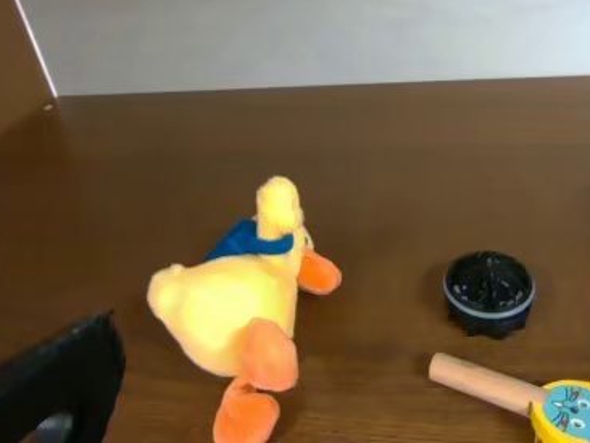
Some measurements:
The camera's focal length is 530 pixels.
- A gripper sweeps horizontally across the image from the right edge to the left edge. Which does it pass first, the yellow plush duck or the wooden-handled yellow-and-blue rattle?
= the wooden-handled yellow-and-blue rattle
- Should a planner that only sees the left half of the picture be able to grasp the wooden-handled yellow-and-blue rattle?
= no
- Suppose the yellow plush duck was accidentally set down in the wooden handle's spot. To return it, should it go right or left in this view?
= left
